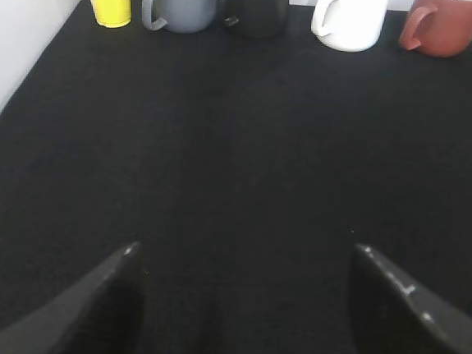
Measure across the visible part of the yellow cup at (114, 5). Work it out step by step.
Real size ≈ 4.7 cm
Endpoints: (92, 5), (130, 5)
Apparent size = 130 - 92 = 38 px
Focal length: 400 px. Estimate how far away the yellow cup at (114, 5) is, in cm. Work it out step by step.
Distance from the camera = focal length * real size / apparent size = 400 * 4.7 / 38 = 49.5 cm
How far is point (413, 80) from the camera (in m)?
0.450
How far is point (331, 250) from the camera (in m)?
0.297
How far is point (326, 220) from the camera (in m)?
0.315
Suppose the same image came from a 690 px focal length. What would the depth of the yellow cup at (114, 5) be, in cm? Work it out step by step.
Distance from the camera = focal length * real size / apparent size = 690 * 4.7 / 38 = 85.3 cm
